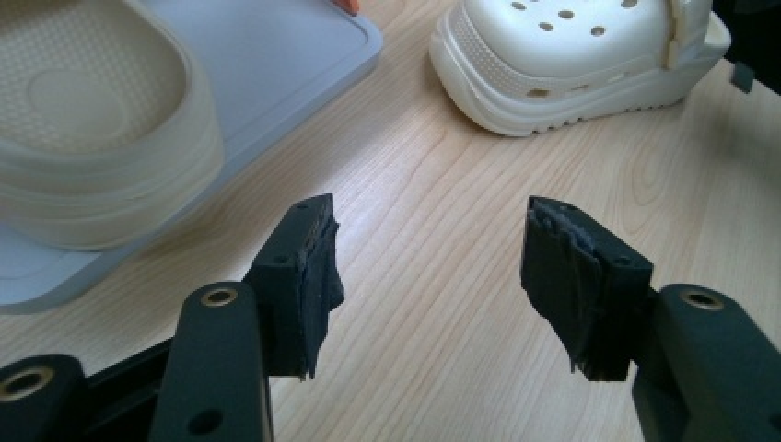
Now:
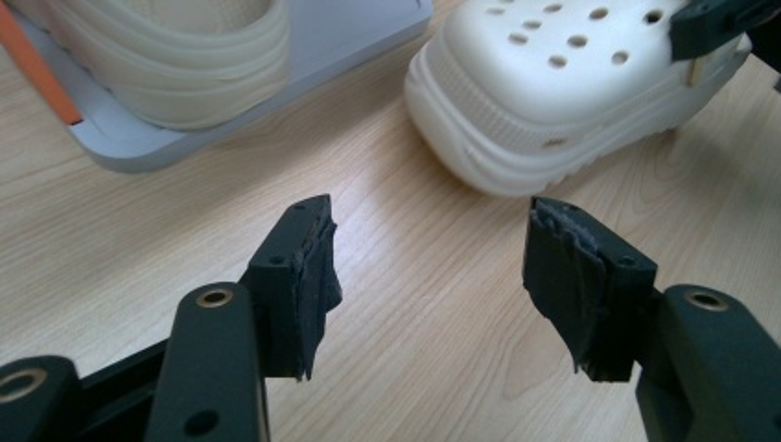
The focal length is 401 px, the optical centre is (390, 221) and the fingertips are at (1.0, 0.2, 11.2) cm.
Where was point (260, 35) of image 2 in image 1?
[178, 135]
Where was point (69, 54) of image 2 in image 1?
out of view
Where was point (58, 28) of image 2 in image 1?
out of view
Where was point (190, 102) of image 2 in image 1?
[97, 225]
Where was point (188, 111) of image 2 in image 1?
[97, 234]
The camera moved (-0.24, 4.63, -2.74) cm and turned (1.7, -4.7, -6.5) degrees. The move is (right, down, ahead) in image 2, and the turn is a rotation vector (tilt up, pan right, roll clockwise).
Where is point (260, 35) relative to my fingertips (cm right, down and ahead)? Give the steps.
In image 1: (178, 135)
Lens distortion: small
With the camera's turn undone = (178, 135) rotated by (-1.7, 4.7, 6.5) degrees = (229, 130)
Disparity in y = 130 - 35 = 95 px
Pixels from centre = 130 - 221 = -91 px
Depth = (focal length · move down - pixels from centre · move ahead) / disparity = (401 · 4.63 - (-91) · (-2.74)) / 95 = (1856.63 - 249.34) / 95 = 1607.29 / 95 = 16.9 cm
Right of the camera = (x - centre x) · depth / focal length = (260 - 390) · 16.9 / 401 = -5.5 cm
Down from the camera = (y - centre y) · depth / focal length = (35 - 221) · 16.9 / 401 = -7.8 cm
From the fingertips = (right, down, depth) - fingertips = (-5.5, -7.8, 16.9) - (1.0, 0.2, 11.2) = (-6.5, -8.0, 5.7) cm
Between the fingers? no
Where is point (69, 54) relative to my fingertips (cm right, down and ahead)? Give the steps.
In image 1: out of view, so can't triangulate
Depth by eye ≈ 19.6 cm
Right of the camera ≈ -15.9 cm
Down from the camera ≈ -8.3 cm
From the fingertips = (right, down, depth) - fingertips = (-15.9, -8.3, 19.6) - (1.0, 0.2, 11.2) = (-16.9, -8.5, 8.4) cm
Between the fingers? no
